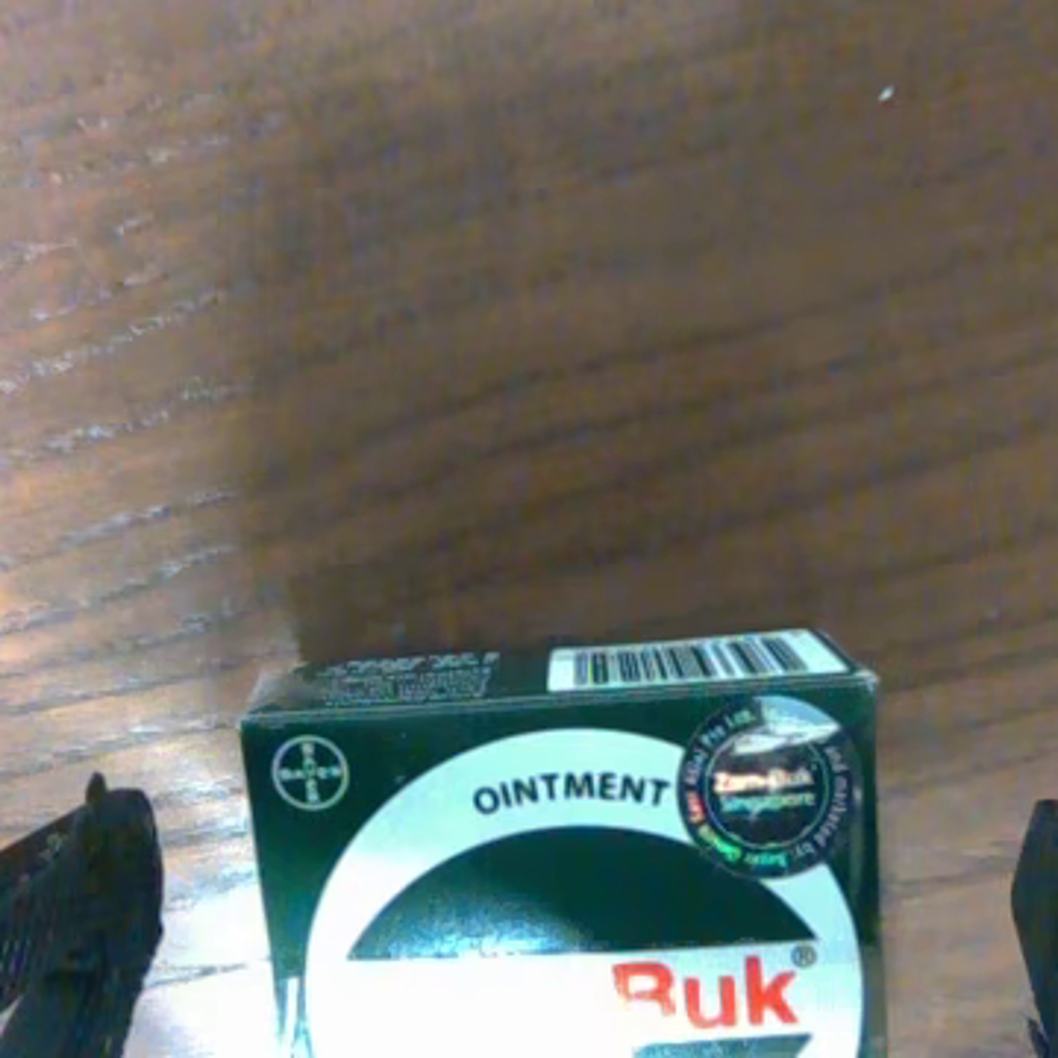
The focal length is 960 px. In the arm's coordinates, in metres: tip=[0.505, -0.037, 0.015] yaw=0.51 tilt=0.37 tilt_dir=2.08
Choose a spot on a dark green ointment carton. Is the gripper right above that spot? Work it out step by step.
Dark green ointment carton: at (565, 824)
Where the gripper would land: (583, 875)
Offset right in the image: about -0.002 m
Offset up in the image: about 0.005 m
Image right, in the arm's axes = (cos(yaw), sin(yaw)) = (cos(0.51), sin(0.51)) = (0.873, 0.488)
Image up, in the arm's axes = (-sin(yaw), cos(yaw)) = (-0.488, 0.873)
Move = offset right * image right + offset up * image up = -0.002 * (0.873, 0.488) + 0.005 * (-0.488, 0.873) = (-0.004, 0.003) m
Target = tip + move = (0.505, -0.037) + (-0.004, 0.003) = (0.501, -0.034) m
Distance to move = sqrt((-0.004)^2 + 0.003^2) = 0.005 m
Lined up (within 0.02 m)? 0.005 < 0.02, so yes
